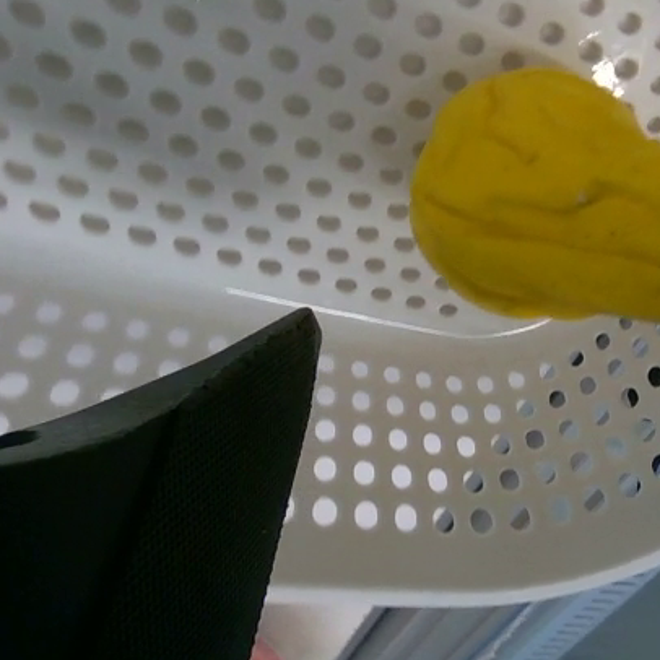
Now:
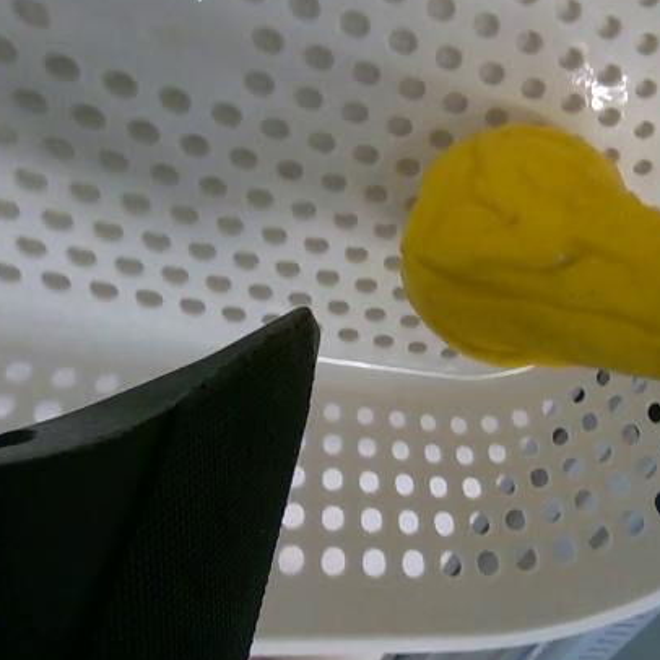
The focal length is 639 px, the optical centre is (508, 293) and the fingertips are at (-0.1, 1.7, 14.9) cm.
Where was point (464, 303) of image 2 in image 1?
[475, 244]
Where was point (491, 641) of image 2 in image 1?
[484, 598]
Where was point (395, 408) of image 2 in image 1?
[392, 364]
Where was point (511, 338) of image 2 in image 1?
[522, 282]
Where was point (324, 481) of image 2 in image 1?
[317, 432]
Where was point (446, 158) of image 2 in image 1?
[460, 98]
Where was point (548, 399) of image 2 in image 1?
[546, 362]
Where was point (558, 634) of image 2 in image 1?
[552, 593]
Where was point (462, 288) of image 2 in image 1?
[474, 228]
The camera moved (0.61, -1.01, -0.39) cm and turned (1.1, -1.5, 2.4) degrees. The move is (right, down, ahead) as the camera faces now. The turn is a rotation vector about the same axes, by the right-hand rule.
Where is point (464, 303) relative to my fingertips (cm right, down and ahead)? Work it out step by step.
Same point in image 1: (475, 244)
Lens distortion: small
With the camera's turn undone = (475, 244) rotated by (-1.1, 1.5, -2.4) degrees = (490, 257)
Parallax in y = 257 − 303 = -46 px
Pixels from centre = 257 − 293 = -36 px
Depth = (focal length × move down − pixels from centre × move ahead) / parallax = (639 × (-1.01) − (-36) × (-0.39)) / (-46) = (-645.39 − 14.04) / (-46) = -659.43 / (-46) = 14.3 cm
Right of the camera = (x − centre x) × depth / focal length = (464 − 508) × 14.3 / 639 = -1.0 cm
Down from the camera = (y − centre y) × depth / focal length = (303 − 293) × 14.3 / 639 = 0.2 cm
From the fingertips = (right, down, depth) − fingertips = (-1.0, 0.2, 14.3) − (-0.1, 1.7, 14.9) = (-0.9, -1.5, -0.6) cm
Would closing now pinch that exact spot? maybe
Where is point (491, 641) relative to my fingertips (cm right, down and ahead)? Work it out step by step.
Same point in image 1: (484, 598)
Lens distortion: small
With the camera's turn undone = (484, 598) rotated by (-1.1, 1.5, -2.4) degrees = (514, 613)
Parallax in y = 613 − 641 = -28 px
Pixels from centre = 613 − 293 = 320 px
Depth = (focal length × move down − pixels from centre × move ahead) / parallax = (639 × (-1.01) − 320 × (-0.39)) / (-28) = (-645.39 − (-124.8)) / (-28) = -520.59 / (-28) = 18.6 cm
Right of the camera = (x − centre x) × depth / focal length = (491 − 508) × 18.6 / 639 = -0.5 cm
Down from the camera = (y − centre y) × depth / focal length = (641 − 293) × 18.6 / 639 = 10.1 cm
From the fingertips = (right, down, depth) − fingertips = (-0.5, 10.1, 18.6) − (-0.1, 1.7, 14.9) = (-0.4, 8.4, 3.7) cm
Would closing now pinch that exact spot? no
